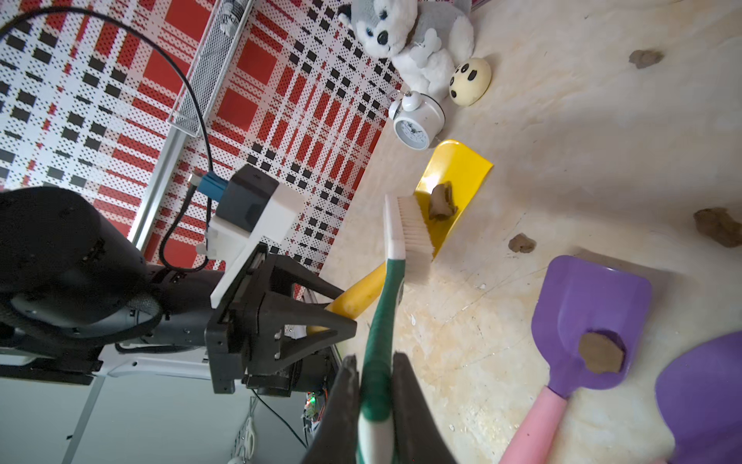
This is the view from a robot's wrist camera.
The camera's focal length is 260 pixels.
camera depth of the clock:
42.6cm.
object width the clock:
9.2cm.
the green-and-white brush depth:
15.7cm.
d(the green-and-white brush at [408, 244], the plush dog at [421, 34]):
42.8cm.
